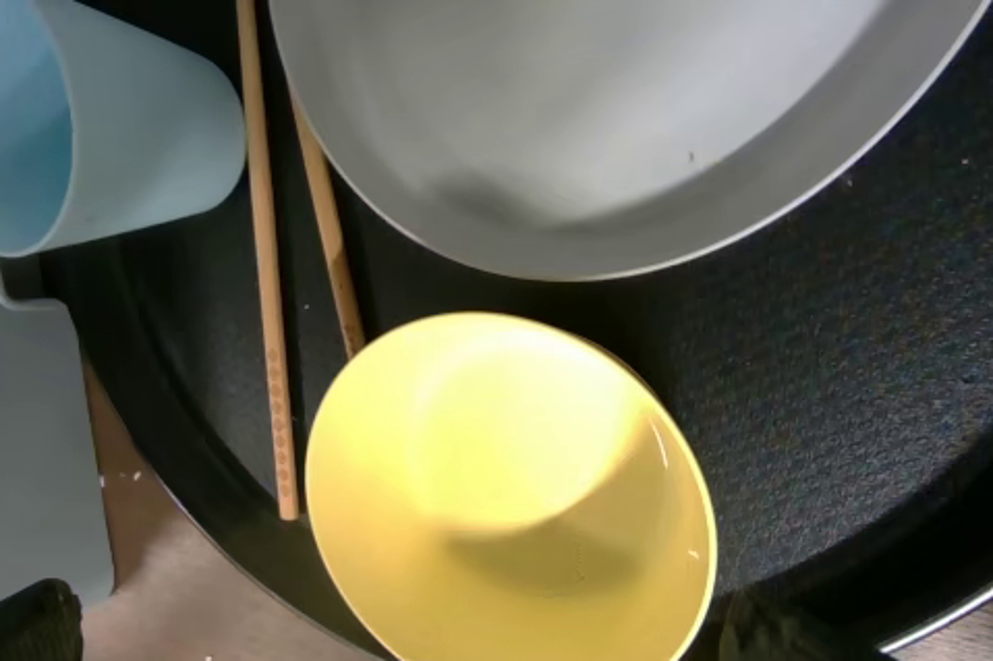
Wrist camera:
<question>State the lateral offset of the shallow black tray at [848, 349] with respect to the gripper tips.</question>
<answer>Right: 0.119 metres.</answer>
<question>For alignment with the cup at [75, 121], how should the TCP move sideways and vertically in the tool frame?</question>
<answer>Left: 0.084 metres and up: 0.058 metres.</answer>
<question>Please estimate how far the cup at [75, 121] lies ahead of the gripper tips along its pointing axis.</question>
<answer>~0.111 metres.</answer>
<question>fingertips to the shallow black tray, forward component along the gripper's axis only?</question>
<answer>~0.092 metres.</answer>
